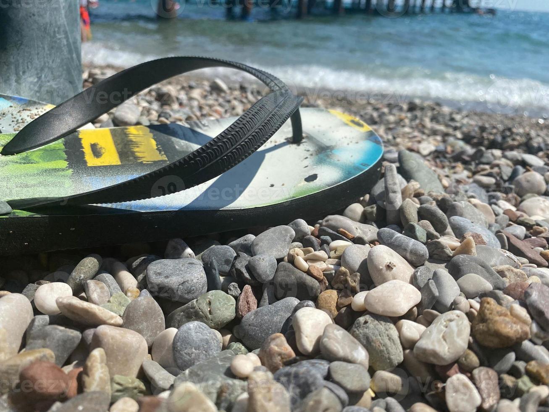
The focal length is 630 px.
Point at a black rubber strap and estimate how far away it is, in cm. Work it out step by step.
Position in the image: (195, 161)
Edge pixels: (14, 207), (300, 101)
Apparent size = sqrt((300 - 14)**2 + (207 - 101)**2) = 305 px
True size ~ 13.8 cm
Depth = focal length * true size / apparent size = 630 * 13.8 / 305 = 28.5 cm
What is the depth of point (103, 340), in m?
0.243
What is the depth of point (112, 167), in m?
0.346
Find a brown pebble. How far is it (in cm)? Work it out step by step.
Position in the image: (497, 326)
Edge pixels: (476, 315), (525, 339)
Apparent size = sqrt((525 - 476)**2 + (339 - 315)**2) = 55 px
True size ~ 2.1 cm
Depth = focal length * true size / apparent size = 630 * 2.1 / 55 = 24.1 cm
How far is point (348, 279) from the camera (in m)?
0.280
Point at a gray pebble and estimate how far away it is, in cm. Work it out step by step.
Position in the image: (264, 322)
Edge pixels: (240, 339), (298, 299)
Apparent size = sqrt((298 - 240)**2 + (339 - 299)**2) = 70 px
True size ~ 3.0 cm
Depth = focal length * true size / apparent size = 630 * 3.0 / 70 = 27.0 cm
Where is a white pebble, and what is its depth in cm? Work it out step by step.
Position in the image: (309, 329)
Edge pixels: (306, 354), (312, 307)
Apparent size = sqrt((312 - 306)**2 + (354 - 307)**2) = 47 px
True size ~ 1.9 cm
Depth = focal length * true size / apparent size = 630 * 1.9 / 47 = 25.5 cm
